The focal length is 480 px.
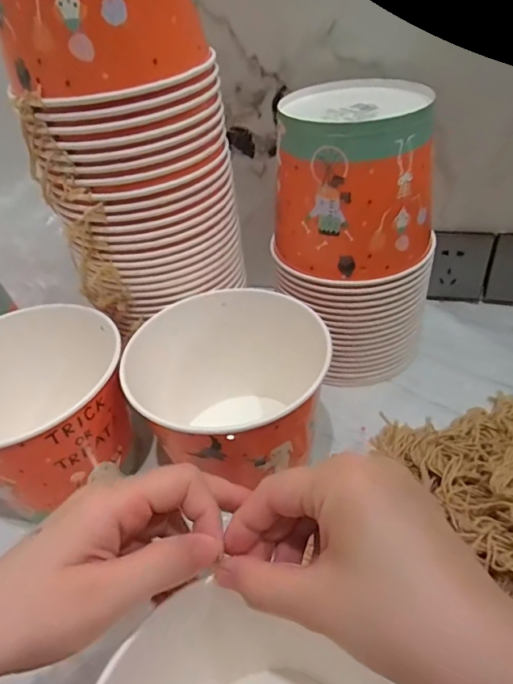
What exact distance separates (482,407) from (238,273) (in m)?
0.28

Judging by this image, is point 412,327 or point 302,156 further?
point 412,327

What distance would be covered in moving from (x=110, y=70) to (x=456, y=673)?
14.69 inches

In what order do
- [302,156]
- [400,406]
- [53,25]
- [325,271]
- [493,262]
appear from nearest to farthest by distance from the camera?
[53,25]
[302,156]
[325,271]
[400,406]
[493,262]

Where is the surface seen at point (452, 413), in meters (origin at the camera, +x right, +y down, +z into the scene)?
(0.195, 0.071, 0.475)

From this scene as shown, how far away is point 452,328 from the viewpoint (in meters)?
0.57

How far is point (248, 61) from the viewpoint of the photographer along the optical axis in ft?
1.61

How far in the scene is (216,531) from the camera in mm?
240

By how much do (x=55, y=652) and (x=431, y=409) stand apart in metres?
0.39

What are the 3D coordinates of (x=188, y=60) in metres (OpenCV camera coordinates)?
(-0.049, -0.204, 0.345)

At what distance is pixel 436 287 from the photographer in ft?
1.97

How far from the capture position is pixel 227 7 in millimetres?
466

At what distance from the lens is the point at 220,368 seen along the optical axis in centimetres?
47.1

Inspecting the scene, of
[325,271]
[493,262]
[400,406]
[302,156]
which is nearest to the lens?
[302,156]

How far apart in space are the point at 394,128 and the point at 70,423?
0.33 m

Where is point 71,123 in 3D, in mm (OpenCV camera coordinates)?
(-132, -156, 339)

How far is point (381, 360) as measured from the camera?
19.79 inches

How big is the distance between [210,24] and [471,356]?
0.45 m

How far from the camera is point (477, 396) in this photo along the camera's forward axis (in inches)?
19.28

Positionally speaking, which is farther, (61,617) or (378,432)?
(378,432)

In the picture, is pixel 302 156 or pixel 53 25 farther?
pixel 302 156

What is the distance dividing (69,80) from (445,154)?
373 millimetres

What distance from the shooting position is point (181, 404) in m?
0.47
